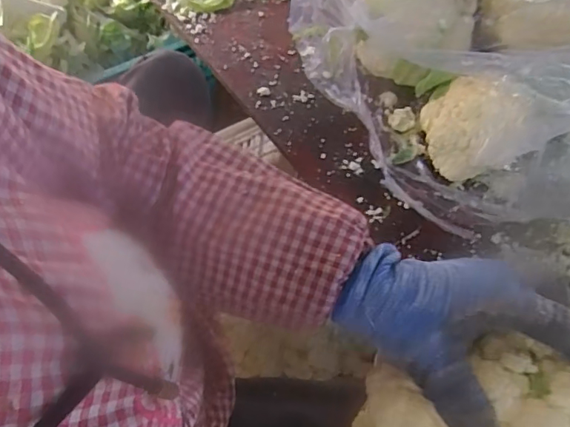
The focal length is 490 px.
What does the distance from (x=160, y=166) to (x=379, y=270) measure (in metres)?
0.151

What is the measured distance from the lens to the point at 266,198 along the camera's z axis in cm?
31.5

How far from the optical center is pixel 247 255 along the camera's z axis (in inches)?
11.79

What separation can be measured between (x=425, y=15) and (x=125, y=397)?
23.40 inches

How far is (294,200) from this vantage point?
0.309 meters

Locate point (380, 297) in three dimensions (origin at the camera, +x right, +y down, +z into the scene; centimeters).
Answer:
(5.4, 5.0, 28.4)

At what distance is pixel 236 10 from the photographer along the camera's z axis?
80.4 cm

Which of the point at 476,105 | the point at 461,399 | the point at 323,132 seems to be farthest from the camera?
the point at 323,132

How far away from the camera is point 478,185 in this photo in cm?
66.2

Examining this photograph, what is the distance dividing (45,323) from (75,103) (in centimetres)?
17.7

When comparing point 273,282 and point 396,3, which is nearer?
point 273,282

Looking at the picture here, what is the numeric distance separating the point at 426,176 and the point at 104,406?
55.7 cm

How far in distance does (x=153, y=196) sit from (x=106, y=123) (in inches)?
2.12

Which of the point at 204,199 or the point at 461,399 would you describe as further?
the point at 204,199

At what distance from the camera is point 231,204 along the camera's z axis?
313mm

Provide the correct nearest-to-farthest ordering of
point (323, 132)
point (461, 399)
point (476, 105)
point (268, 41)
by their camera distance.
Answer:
point (461, 399) < point (476, 105) < point (323, 132) < point (268, 41)

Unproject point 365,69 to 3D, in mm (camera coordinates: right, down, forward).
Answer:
(106, -196, 724)

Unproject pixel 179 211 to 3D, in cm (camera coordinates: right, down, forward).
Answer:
(-6.8, -0.1, 30.6)

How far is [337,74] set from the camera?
71.7 cm

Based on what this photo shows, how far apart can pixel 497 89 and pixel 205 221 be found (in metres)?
0.387

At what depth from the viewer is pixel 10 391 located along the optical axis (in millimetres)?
135

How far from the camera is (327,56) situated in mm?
712

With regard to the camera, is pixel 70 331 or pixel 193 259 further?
pixel 193 259
